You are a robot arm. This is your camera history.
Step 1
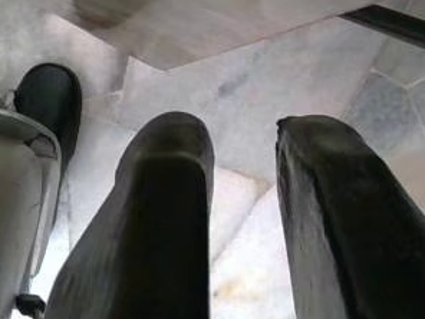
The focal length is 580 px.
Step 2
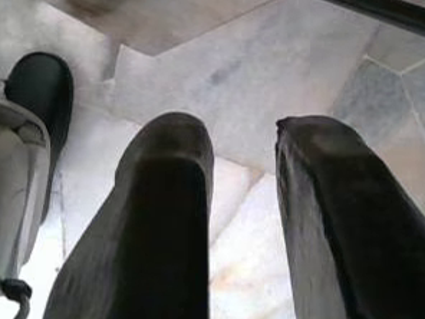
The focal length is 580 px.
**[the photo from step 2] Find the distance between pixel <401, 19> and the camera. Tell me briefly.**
Depth: 15.8 in.

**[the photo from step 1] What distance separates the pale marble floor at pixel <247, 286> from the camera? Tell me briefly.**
The depth is 27.6 in.

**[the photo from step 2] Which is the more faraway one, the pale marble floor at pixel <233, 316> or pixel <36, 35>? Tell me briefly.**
That would be the pale marble floor at pixel <233, 316>.

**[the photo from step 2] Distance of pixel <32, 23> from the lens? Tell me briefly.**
The depth is 23.7 in.

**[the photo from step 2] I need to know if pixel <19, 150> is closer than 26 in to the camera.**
Yes

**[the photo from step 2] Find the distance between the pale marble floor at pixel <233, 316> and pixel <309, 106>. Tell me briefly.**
Approximately 10.5 in.

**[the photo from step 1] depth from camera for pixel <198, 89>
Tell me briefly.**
Approximately 25.4 in.

